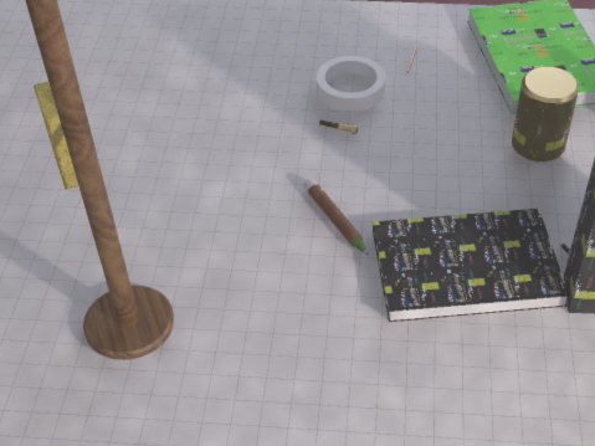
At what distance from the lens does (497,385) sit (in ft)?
3.422

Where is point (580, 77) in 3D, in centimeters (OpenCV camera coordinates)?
(41.1, -21.1, 137.5)

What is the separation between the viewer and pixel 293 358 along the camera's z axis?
1.080 metres

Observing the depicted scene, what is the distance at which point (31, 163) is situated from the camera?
1.324m

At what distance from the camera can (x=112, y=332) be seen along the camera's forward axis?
1.098 m

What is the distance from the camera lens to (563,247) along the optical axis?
3.847ft

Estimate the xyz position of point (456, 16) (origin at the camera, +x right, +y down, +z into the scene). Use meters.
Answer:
(0.255, -0.331, 1.532)

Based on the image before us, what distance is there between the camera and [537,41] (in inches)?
56.64

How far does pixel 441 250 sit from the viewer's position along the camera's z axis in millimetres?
1158

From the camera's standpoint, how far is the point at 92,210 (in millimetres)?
967

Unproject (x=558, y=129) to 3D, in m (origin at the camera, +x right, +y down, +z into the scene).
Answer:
(0.343, -0.123, 1.246)

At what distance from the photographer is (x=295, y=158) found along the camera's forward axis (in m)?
1.313
